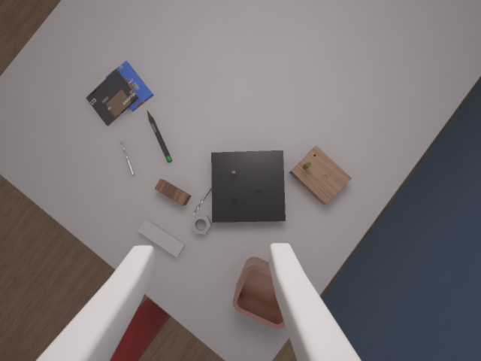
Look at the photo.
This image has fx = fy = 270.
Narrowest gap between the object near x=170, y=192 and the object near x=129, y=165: 5.4cm
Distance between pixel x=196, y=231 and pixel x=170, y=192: 8.2cm
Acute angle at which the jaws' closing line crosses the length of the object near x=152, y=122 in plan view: 66 degrees
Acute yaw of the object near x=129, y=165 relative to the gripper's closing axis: 70 degrees
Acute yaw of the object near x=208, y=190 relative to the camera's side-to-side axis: 57 degrees
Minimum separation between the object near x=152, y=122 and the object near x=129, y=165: 6.1cm
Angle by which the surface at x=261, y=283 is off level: 0 degrees
